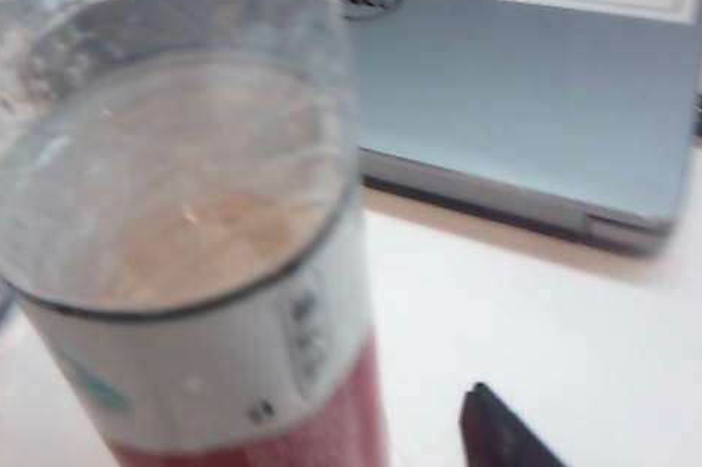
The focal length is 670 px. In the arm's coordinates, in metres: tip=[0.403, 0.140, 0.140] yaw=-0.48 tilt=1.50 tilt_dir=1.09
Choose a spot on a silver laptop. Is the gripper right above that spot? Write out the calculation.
Silver laptop: pixel (533, 103)
Spot straight below the gripper: below the image
Gap right in the image ≈ 0.100 m
Gap up in the image ≈ 0.182 m
Image right, in the arm's axes = (cos(yaw), sin(yaw)) = (cos(-0.48), sin(-0.48)) = (0.887, -0.462)
Image up, in the arm's axes = (-sin(yaw), cos(yaw)) = (0.462, 0.887)
Move = gap right * image right + gap up * image up = 0.100 * (0.887, -0.462) + 0.182 * (0.462, 0.887) = (0.173, 0.115) m
Goal = tip + move = (0.403, 0.140) + (0.173, 0.115) = (0.576, 0.255) m
Distance to move = sqrt(0.173^2 + 0.115^2) = 0.208 m
Lined up (within 0.02 m)? 0.208 >= 0.02, so no
